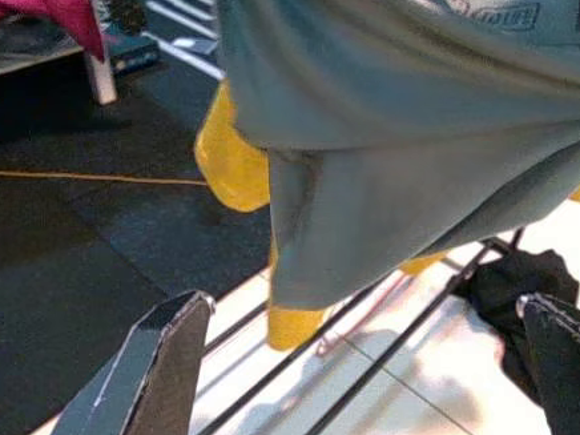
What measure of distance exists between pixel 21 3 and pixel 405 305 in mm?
1001

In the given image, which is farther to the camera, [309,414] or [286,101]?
[309,414]

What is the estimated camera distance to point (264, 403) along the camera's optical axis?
0.94 m

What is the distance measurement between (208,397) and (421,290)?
49.0cm

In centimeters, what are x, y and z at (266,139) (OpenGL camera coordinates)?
(-1.5, 4.9, -34.0)

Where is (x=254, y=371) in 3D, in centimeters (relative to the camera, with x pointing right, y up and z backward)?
(-6.3, -27.6, -97.7)

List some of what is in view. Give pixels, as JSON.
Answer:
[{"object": "grey garment", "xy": [430, 112]}]

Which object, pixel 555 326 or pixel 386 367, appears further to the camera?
pixel 386 367

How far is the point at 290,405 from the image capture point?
0.94 m

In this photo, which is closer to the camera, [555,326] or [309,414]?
[555,326]

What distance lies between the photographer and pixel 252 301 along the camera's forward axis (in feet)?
3.56

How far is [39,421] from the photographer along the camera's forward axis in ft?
2.91

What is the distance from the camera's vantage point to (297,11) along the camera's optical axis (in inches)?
11.47

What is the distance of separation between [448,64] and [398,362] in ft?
2.73

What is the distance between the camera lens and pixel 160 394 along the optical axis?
0.08 meters

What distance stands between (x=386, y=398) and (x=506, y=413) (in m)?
0.21

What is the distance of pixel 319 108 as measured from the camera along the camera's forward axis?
31.0 cm

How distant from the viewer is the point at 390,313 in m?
1.10
